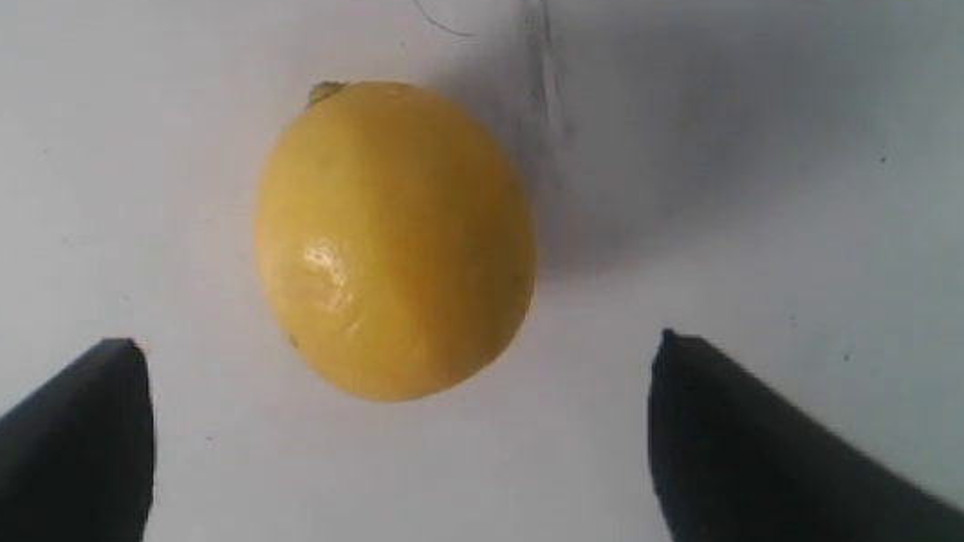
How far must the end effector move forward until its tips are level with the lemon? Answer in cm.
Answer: 4.7
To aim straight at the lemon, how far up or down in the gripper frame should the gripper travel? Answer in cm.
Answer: 0.5 up
